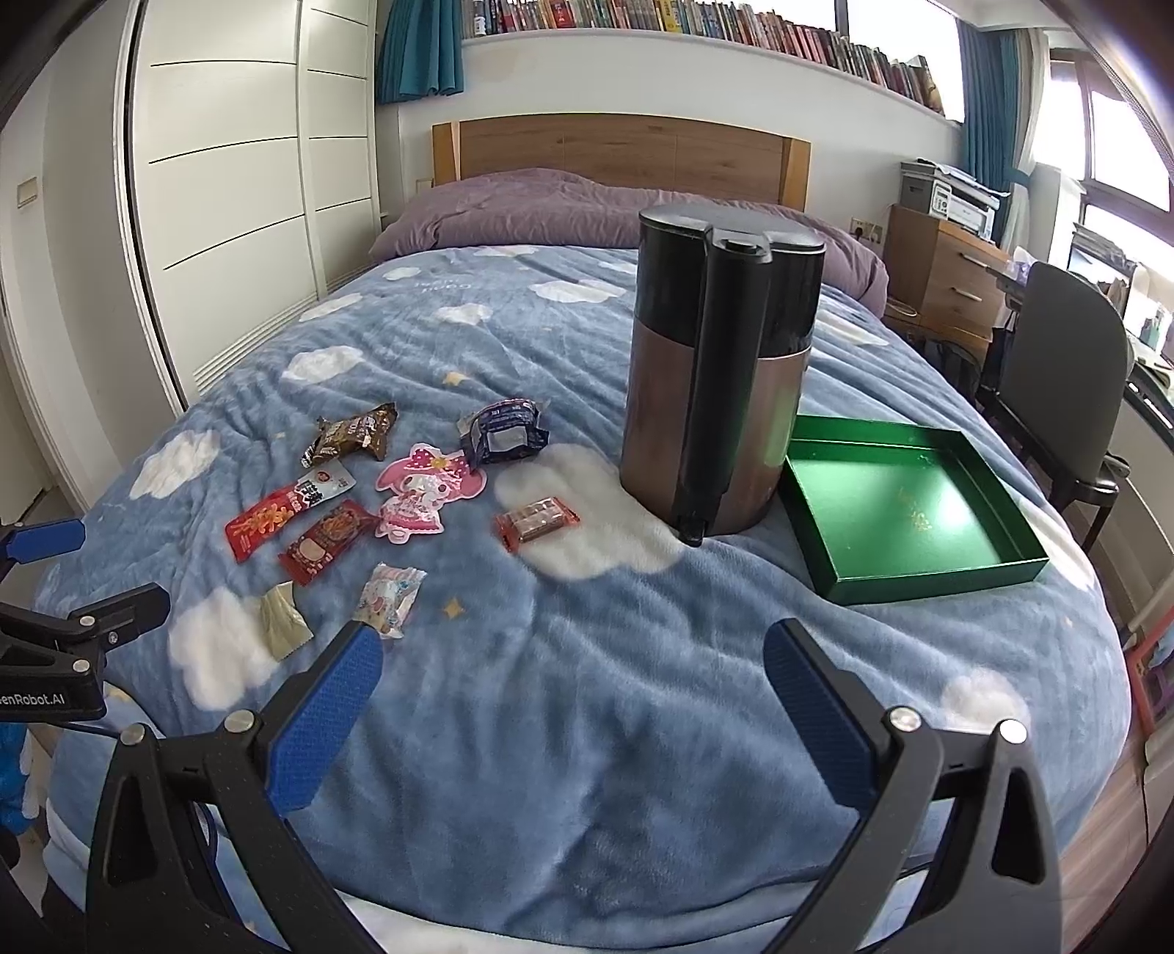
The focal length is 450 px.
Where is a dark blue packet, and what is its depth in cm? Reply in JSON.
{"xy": [506, 434], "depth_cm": 39.5}
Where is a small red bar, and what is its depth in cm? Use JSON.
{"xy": [538, 519], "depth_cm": 34.7}
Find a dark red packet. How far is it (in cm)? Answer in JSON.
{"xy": [329, 540], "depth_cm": 32.9}
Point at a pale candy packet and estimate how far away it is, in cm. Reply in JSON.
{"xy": [389, 593], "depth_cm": 28.3}
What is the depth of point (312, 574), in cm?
30.1
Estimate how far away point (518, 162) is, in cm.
147.9
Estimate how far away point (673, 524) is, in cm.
34.8
